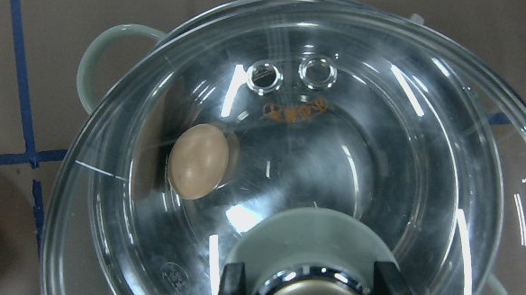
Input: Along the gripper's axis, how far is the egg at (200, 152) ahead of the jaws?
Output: 102mm
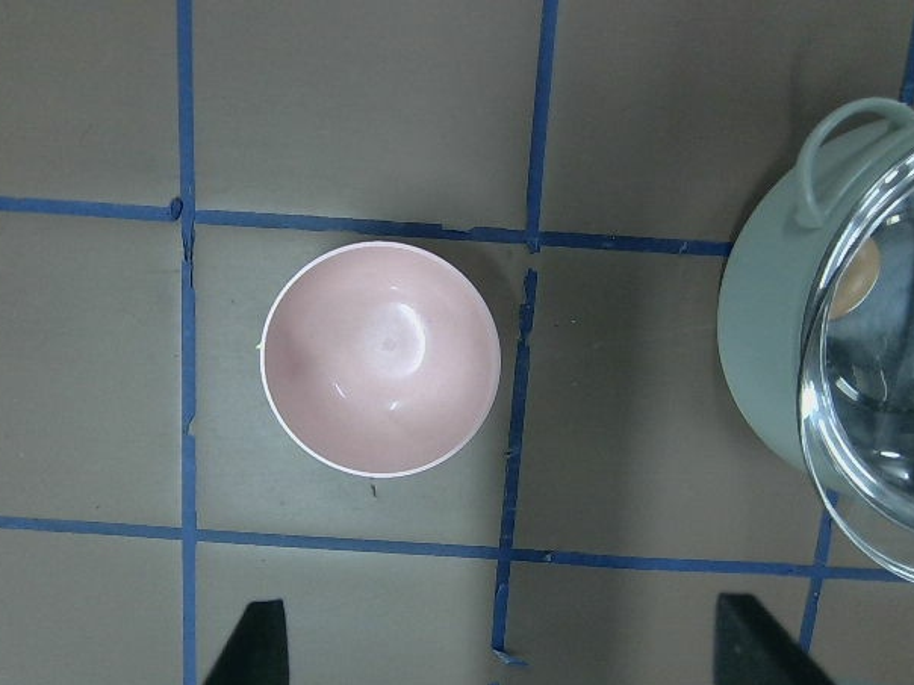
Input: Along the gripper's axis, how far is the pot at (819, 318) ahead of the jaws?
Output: 211mm
